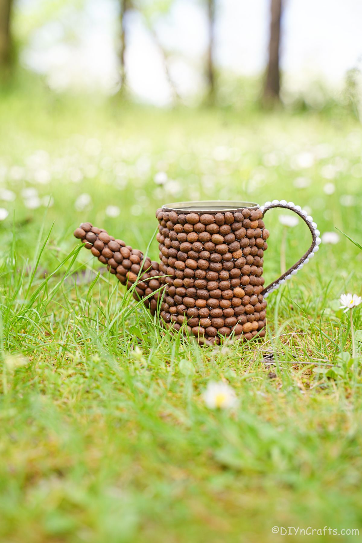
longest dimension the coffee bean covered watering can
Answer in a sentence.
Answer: The overall length of the coffee bean covered watering can works out to 0.186 m.
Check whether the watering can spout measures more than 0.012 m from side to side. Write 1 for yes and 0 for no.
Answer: 1
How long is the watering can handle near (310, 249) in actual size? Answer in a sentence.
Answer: Taking its longest dimension, the watering can handle near (310, 249) measures about 0.081 m.
